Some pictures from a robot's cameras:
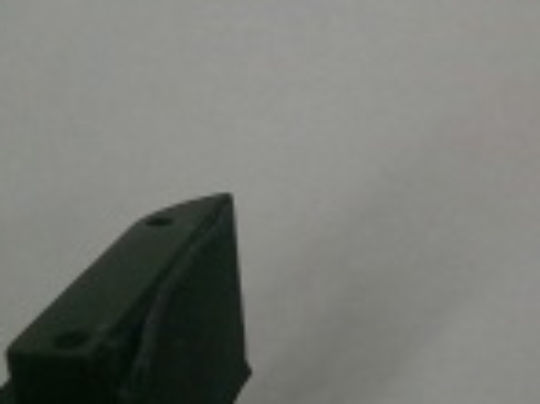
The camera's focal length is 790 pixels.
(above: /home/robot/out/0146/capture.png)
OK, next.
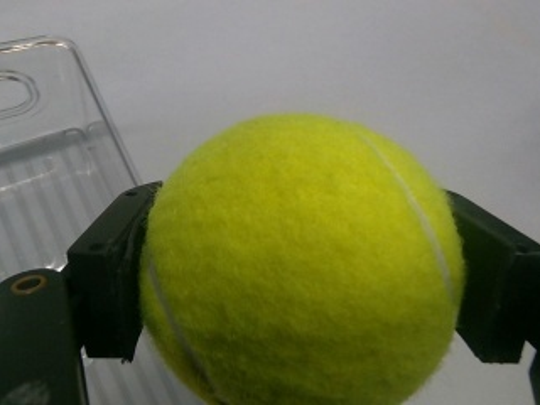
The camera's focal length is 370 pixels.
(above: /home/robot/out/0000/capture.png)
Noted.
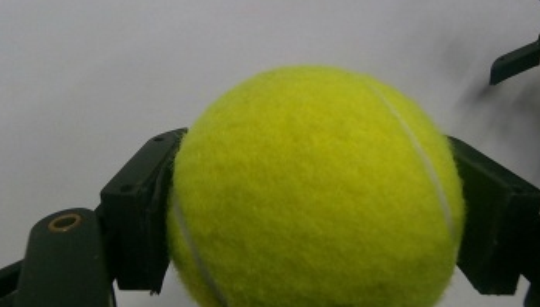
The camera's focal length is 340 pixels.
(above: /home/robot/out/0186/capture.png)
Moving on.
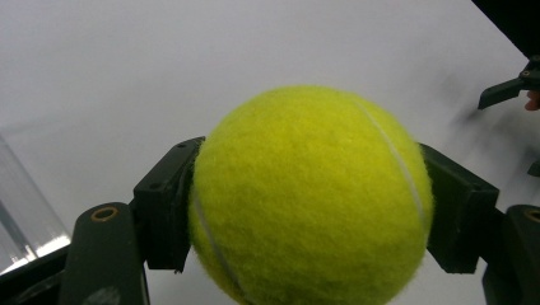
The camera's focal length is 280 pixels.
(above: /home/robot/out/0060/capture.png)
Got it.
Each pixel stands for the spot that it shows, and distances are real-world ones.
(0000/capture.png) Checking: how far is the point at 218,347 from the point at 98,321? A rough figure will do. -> about 29mm
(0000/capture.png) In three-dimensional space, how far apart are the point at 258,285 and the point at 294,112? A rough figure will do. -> about 241mm
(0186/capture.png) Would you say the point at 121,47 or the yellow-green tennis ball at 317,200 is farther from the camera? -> the point at 121,47
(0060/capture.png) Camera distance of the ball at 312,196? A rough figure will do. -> about 51mm
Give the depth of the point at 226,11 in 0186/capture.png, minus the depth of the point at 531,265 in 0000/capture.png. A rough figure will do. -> 177mm
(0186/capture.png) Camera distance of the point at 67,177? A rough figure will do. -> about 185mm
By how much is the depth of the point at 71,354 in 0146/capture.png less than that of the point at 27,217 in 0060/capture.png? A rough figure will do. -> 105mm
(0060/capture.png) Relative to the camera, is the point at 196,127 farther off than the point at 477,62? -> no
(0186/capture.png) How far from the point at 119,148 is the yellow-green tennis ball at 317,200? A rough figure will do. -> about 176mm
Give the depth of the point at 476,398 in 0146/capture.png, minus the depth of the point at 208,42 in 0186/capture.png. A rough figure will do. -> -88mm
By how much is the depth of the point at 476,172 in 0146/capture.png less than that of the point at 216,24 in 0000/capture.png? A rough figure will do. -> 110mm
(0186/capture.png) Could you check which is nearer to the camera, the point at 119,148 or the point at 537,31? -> the point at 119,148
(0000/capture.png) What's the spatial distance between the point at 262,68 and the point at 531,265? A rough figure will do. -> about 245mm
